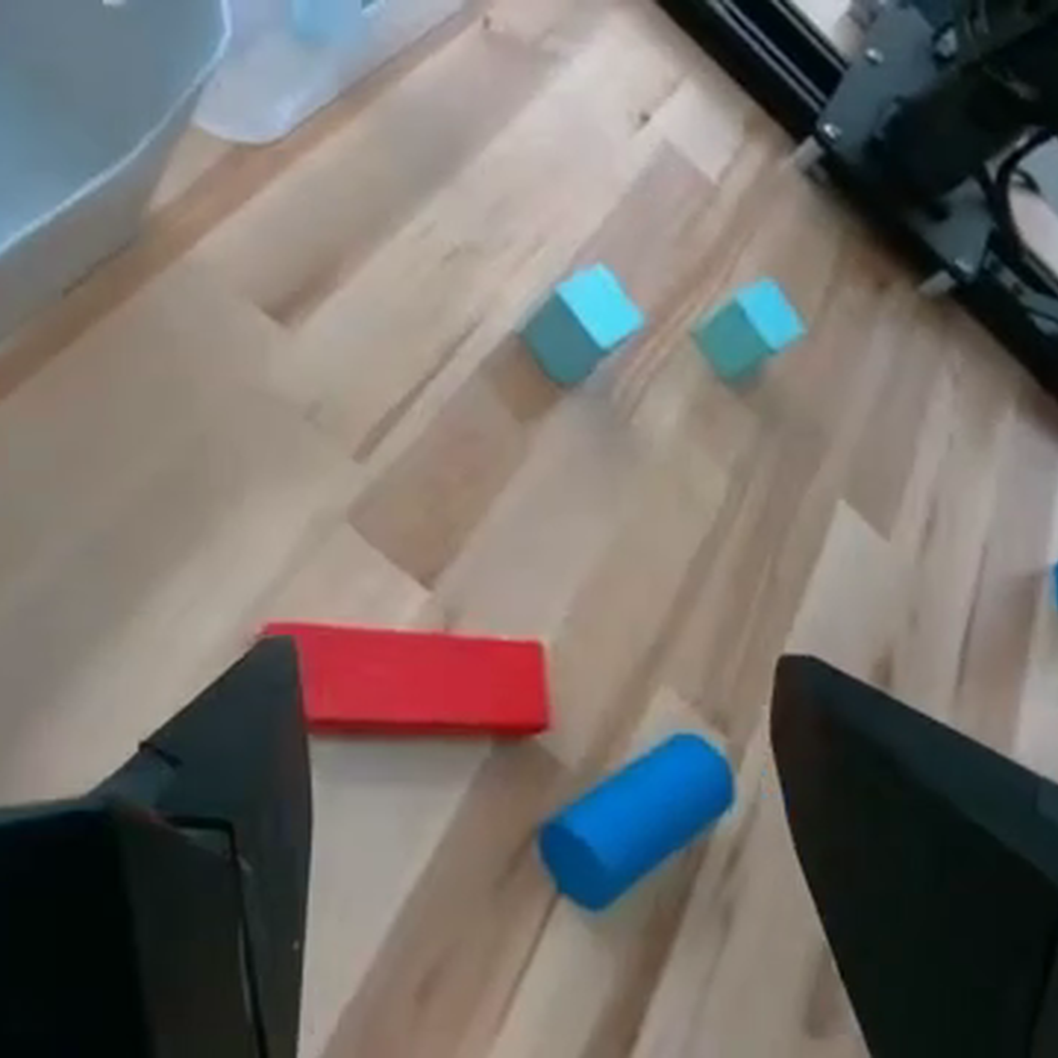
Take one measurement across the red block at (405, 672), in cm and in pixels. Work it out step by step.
Actual span ≈ 2.9 cm
Edge pixels: (401, 733), (408, 633)
Apparent span = √((408 - 401)² + (733 - 633)²) = 100 px
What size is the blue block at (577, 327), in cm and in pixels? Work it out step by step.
Actual span ≈ 4.4 cm
Edge pixels: (538, 364), (622, 286)
Apparent span = √((622 - 538)² + (364 - 286)²) = 115 px
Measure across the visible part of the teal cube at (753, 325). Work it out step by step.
Actual span ≈ 4.1 cm
Edge pixels: (709, 360), (786, 301)
Apparent span = √((786 - 709)² + (360 - 301)²) = 97 px
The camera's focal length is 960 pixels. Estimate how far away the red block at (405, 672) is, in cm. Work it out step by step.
Distance from the camera = focal length × actual span / apparent span = 960 × 2.9 / 100 = 27.8 cm
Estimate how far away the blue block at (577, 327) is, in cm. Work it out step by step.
Distance from the camera = focal length × actual span / apparent span = 960 × 4.4 / 115 = 36.7 cm
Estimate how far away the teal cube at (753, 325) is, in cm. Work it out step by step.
Distance from the camera = focal length × actual span / apparent span = 960 × 4.1 / 97 = 40.6 cm
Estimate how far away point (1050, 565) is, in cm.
50.4
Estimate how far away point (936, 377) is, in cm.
51.6
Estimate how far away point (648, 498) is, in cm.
37.6
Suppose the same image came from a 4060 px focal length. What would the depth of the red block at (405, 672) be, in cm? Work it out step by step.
Distance from the camera = focal length × actual span / apparent span = 4060 × 2.9 / 100 = 117.7 cm
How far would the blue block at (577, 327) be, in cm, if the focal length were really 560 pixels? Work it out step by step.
Distance from the camera = focal length × actual span / apparent span = 560 × 4.4 / 115 = 21.4 cm
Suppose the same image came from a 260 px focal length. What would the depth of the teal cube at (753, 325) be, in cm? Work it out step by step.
Distance from the camera = focal length × actual span / apparent span = 260 × 4.1 / 97 = 11.0 cm
